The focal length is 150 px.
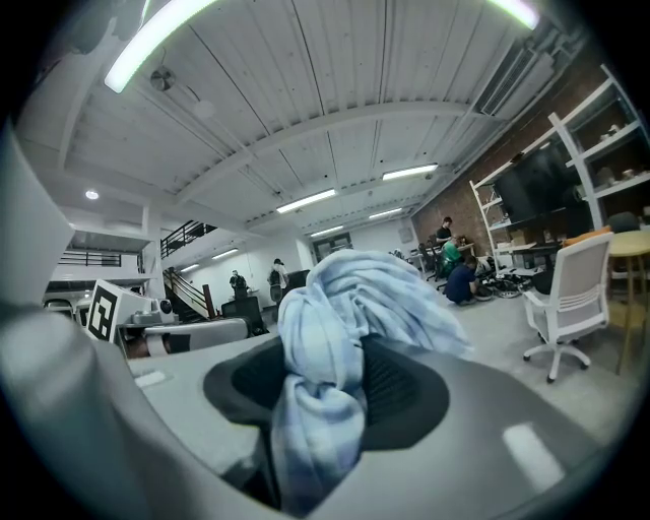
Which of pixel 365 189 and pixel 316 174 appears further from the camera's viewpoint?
pixel 365 189

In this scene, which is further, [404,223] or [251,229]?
[404,223]

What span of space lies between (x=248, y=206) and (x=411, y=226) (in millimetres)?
5042

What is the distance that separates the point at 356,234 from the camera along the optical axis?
16.430 feet

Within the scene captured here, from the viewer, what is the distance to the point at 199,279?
432.6 centimetres

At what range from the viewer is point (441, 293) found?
269.0 cm

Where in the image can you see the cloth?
(335, 336)

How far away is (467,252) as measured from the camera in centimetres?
304.0

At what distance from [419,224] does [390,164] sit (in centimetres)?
299.7

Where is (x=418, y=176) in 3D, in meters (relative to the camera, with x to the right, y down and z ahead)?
(2.241, -2.044, 3.117)

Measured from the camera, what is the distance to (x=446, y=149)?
2437 millimetres

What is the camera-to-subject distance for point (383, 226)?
4955 mm

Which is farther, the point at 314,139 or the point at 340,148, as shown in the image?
the point at 340,148

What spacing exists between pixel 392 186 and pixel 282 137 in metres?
3.268

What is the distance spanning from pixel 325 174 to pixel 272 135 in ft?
4.626

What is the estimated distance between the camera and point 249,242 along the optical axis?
4560 mm

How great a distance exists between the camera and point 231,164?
68.56 inches

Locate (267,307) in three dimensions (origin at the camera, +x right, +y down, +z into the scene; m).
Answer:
(-1.823, 1.453, 4.466)
